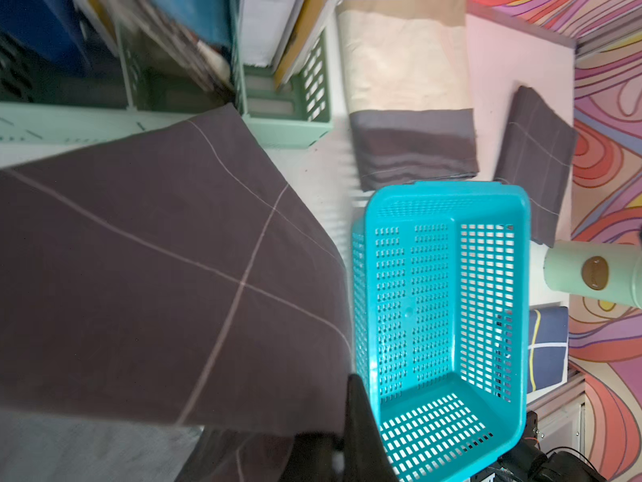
> how far between the point at (552,231) and the turquoise perforated basket at (448,191)
Use a full sentence.
Taking depth into account, the point at (552,231) and the turquoise perforated basket at (448,191) are 38.5 centimeters apart.
> Judging from the image, how far is the point at (135,87) from the point at (547,86)? Use a full sentence.
A string stretched from the point at (135,87) to the point at (547,86) would measure 69.5 centimeters.
> How far is the turquoise perforated basket at (448,191) from me, looking through this camera? Use a full sentence.
Measured from the camera, the turquoise perforated basket at (448,191) is 30.6 centimeters away.
